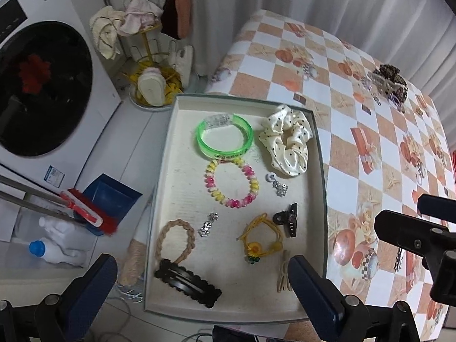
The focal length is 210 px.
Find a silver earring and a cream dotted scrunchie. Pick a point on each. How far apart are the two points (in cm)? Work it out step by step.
Silver earring: at (207, 225), depth ≈ 25.4 cm
Cream dotted scrunchie: at (287, 138), depth ≈ 26.3 cm
Difference across the image ≈ 16.0 cm
Depth difference = 26.3 − 25.4 = 0.9 cm
Straight-line distance = √(difference across the image² + depth difference²) = √(16.0² + 0.9²) = 16.0 cm
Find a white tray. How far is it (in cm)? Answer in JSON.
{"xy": [166, 175], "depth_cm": 27.3}
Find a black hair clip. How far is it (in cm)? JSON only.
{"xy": [188, 283], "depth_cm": 23.3}
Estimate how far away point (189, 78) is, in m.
0.921
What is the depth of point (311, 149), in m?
0.263
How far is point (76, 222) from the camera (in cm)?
68.5
